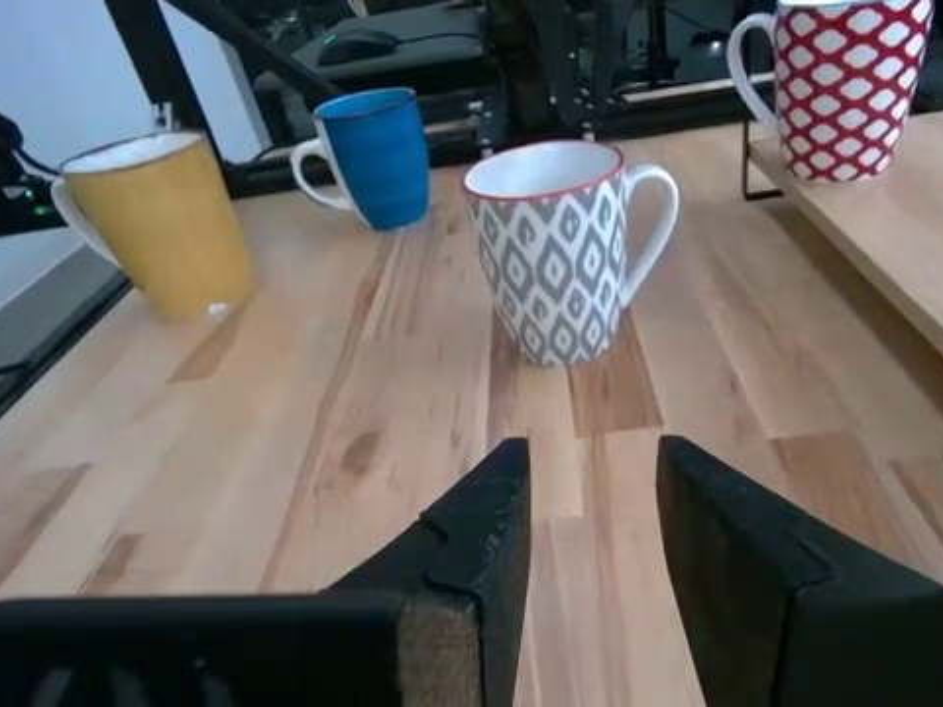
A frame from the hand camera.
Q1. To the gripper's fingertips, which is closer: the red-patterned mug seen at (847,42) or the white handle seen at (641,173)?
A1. The white handle.

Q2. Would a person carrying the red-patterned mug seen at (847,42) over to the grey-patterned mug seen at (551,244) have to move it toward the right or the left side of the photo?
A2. Left.

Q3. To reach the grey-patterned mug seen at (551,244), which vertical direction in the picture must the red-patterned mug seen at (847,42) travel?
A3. Down.

